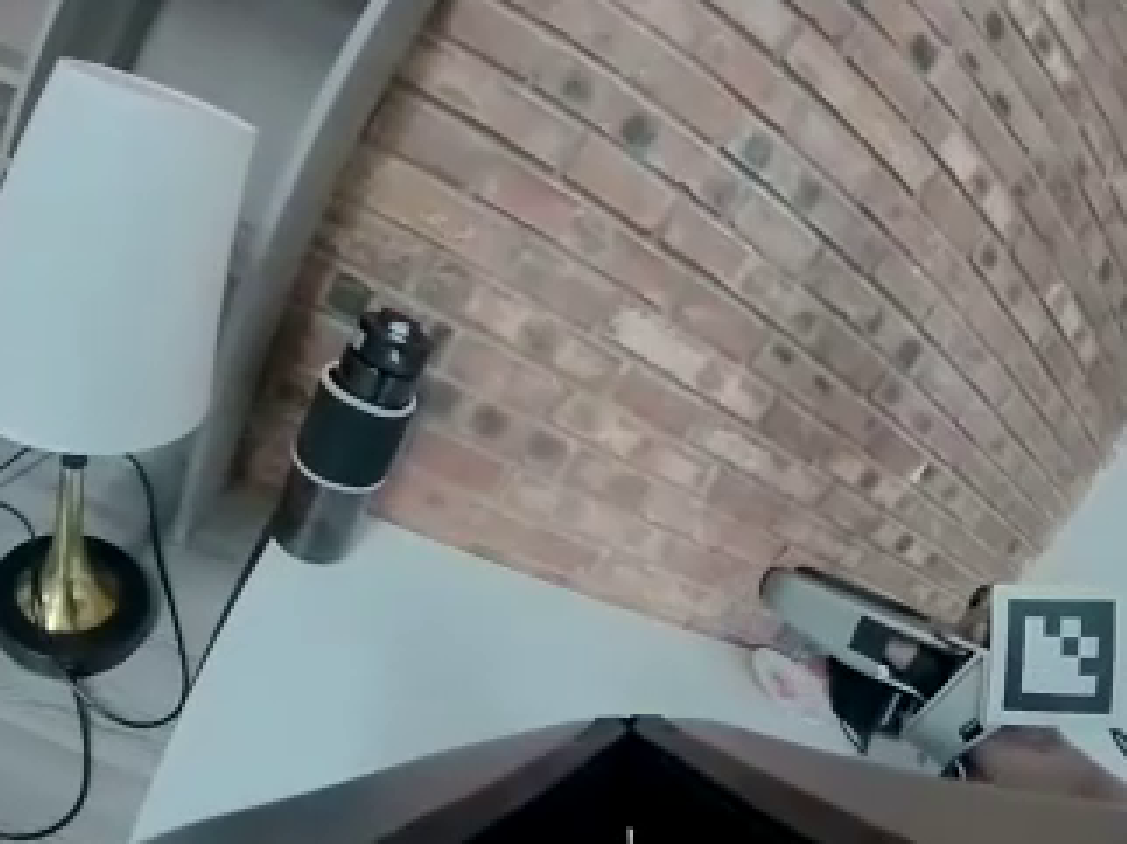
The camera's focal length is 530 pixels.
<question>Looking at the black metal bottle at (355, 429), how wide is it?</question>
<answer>Probably around 8.7 cm.</answer>
